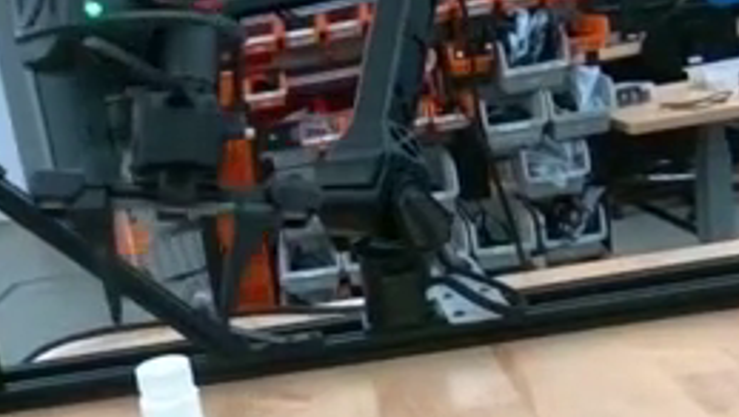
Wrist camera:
**Looking at this photo, what's the depth of the surface at (731, 398)?**
60.2 cm

**Estimate the distance from the camera to the surface at (634, 241).**
287.3 cm

**Say how far the surface at (634, 241) is from the surface at (229, 127).**
245.5 cm

**Estimate the distance from the camera to the surface at (483, 95).**
220.6 cm

**Which has more distance from the camera: the surface at (669, 164) or the surface at (626, 409)?**
the surface at (669, 164)

**Which has the larger depth value, the surface at (229, 127) or the surface at (286, 409)?**
the surface at (286, 409)

**how far is the surface at (626, 409) from the surface at (483, 95) in real life**
164.7 cm

**What distance is there between the surface at (669, 164) and the surface at (731, 398)?**
235.1 cm

